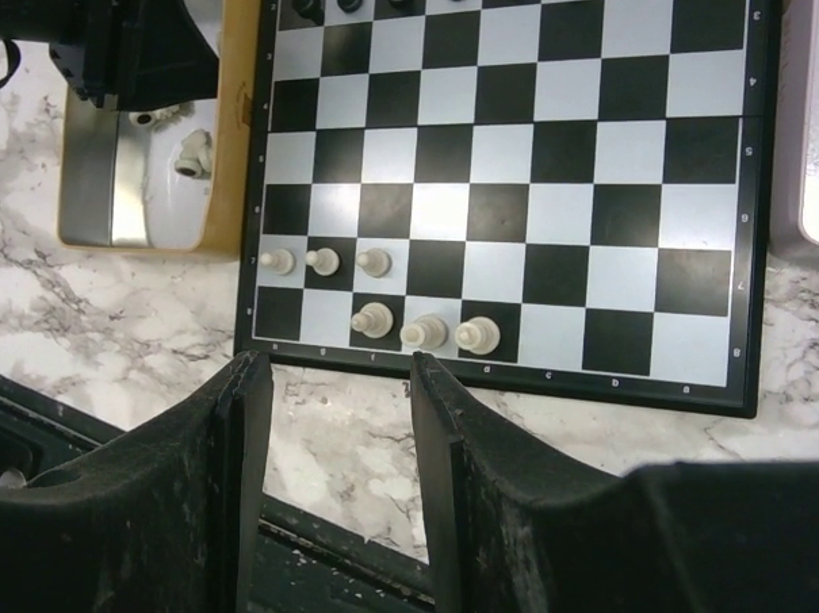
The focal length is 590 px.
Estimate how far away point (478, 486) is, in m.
0.068
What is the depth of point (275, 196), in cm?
35.9
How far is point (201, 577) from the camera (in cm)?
8.7
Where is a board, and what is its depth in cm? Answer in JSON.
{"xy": [509, 135], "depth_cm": 31.1}
